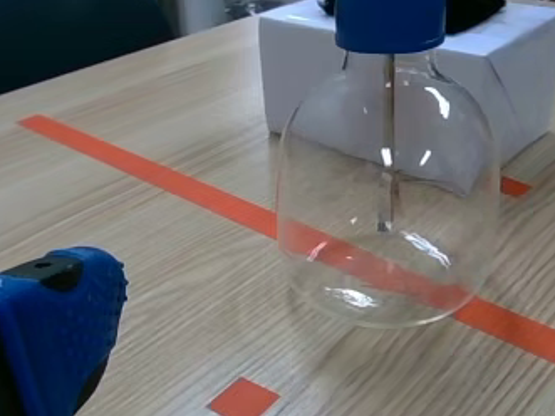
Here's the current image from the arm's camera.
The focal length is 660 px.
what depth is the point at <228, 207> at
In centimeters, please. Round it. 38
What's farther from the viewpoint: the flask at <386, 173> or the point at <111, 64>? point at <111, 64>
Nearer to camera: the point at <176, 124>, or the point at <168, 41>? point at <176, 124>
